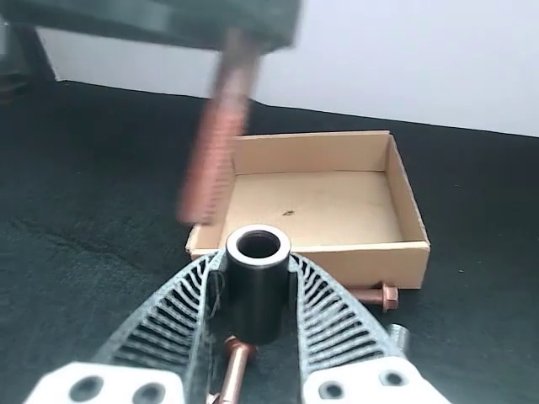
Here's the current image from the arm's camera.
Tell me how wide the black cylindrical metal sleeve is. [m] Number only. 0.020
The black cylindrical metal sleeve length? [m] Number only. 0.042
